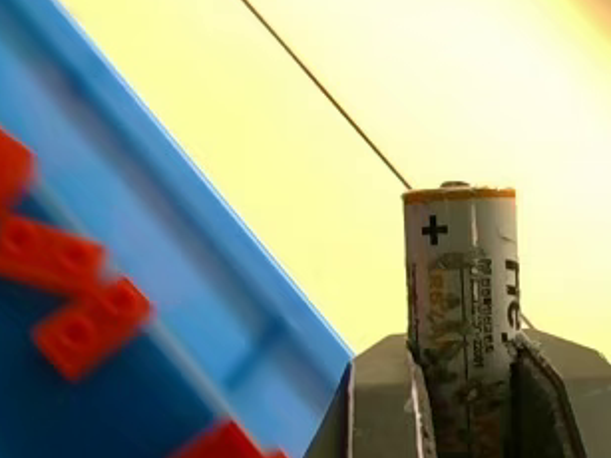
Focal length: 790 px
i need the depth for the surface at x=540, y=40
37.2 cm.
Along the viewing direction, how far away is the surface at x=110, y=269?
21.1 cm.
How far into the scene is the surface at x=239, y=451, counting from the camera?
19.0 cm.
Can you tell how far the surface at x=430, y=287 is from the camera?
9.3 cm.
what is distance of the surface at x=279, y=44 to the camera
30.3 cm.
